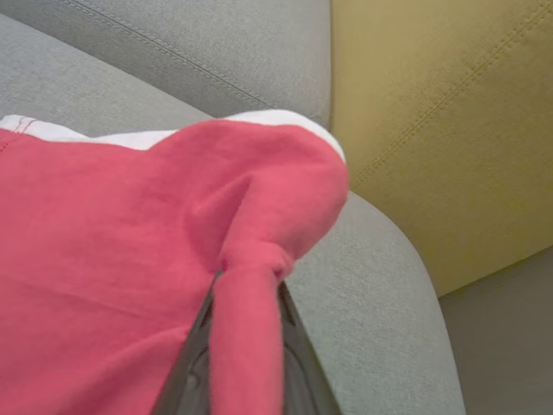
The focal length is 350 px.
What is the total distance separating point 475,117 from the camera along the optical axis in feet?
1.224

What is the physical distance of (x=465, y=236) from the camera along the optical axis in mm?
473

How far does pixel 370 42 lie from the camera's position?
22.09 inches

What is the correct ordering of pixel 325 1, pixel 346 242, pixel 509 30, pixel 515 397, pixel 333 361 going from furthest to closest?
pixel 325 1 > pixel 515 397 > pixel 509 30 > pixel 346 242 > pixel 333 361

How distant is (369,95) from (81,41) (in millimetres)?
348

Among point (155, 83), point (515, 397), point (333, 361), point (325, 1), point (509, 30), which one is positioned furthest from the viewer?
point (325, 1)

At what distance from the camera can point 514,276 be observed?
1.739 ft

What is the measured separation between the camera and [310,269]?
0.248 metres

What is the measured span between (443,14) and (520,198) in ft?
0.731

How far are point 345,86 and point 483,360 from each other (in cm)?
45.7

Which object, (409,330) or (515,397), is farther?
(515,397)

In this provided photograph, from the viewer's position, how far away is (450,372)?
0.286 metres

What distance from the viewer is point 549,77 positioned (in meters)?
0.338

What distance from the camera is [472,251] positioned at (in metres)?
0.492

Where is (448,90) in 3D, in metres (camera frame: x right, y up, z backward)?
(0.172, 0.116, -0.380)

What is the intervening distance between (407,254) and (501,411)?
31.2 cm

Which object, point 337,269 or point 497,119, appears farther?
point 497,119

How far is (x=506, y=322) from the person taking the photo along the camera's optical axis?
0.511 meters

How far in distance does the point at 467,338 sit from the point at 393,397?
401 millimetres

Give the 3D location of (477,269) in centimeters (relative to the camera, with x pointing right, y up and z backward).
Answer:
(28.6, -8.9, -51.7)

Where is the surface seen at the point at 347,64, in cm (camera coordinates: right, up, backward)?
(11.2, 22.7, -59.9)

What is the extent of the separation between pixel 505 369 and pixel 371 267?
1.140ft

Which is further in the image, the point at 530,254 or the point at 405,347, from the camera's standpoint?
the point at 530,254
